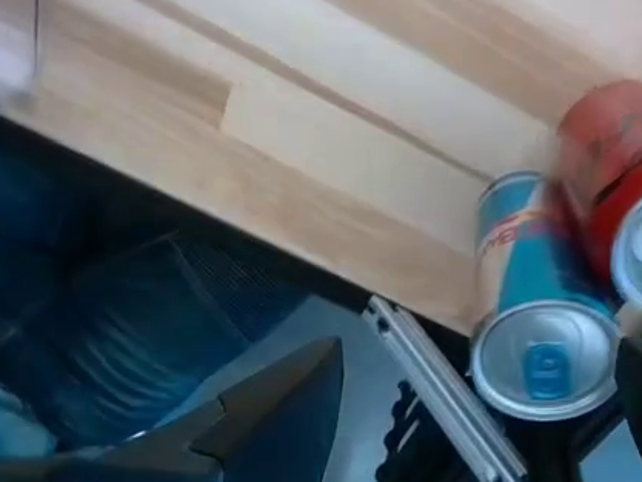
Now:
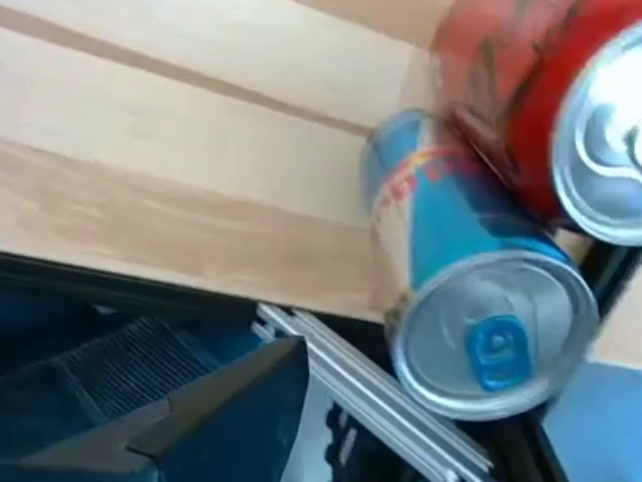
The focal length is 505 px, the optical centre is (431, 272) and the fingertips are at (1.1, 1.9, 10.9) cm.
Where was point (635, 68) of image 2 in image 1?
out of view
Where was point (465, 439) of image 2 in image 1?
[508, 444]
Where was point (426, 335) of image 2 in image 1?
[497, 347]
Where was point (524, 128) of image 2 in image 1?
[603, 217]
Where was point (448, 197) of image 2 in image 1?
[538, 251]
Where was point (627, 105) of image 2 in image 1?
out of view
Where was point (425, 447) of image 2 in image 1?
[475, 442]
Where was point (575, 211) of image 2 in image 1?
[628, 285]
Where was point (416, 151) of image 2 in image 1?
[524, 209]
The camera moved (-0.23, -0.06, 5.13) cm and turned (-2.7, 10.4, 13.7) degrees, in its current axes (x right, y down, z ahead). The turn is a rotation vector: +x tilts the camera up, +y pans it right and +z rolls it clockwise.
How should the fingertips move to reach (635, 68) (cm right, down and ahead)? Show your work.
Same point in image 1: out of view, so can't triangulate
Depth by eye ≈ 10.3 cm
Right of the camera = (x - centre x) · depth / focal length = (635 - 431) · 10.3 / 505 = 4.2 cm
Down from the camera = (y - centre y) · depth / focal length = (68 - 272) · 10.3 / 505 = -4.2 cm
From the fingertips = (right, down, depth) - fingertips = (4.2, -4.2, 10.3) - (1.1, 1.9, 10.9) = (3.1, -6.1, -0.6) cm
Between the fingers? no
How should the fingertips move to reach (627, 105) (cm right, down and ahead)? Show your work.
Same point in image 1: out of view, so can't triangulate
Depth by eye ≈ 10.7 cm
Right of the camera = (x - centre x) · depth / focal length = (627 - 431) · 10.7 / 505 = 4.2 cm
Down from the camera = (y - centre y) · depth / focal length = (105 - 272) · 10.7 / 505 = -3.5 cm
From the fingertips = (right, down, depth) - fingertips = (4.2, -3.5, 10.7) - (1.1, 1.9, 10.9) = (3.1, -5.4, -0.2) cm
Between the fingers? no
